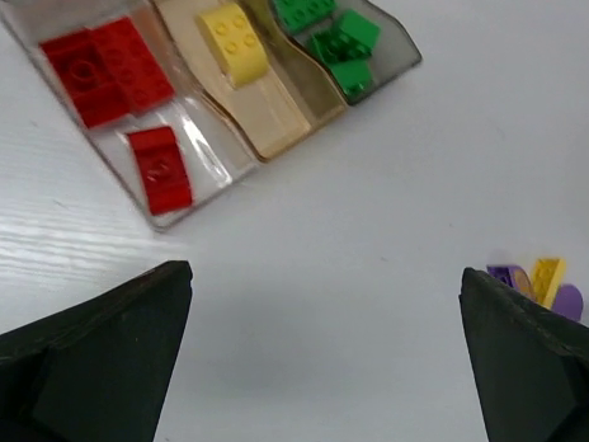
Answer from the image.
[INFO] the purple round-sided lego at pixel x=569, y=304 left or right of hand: Right
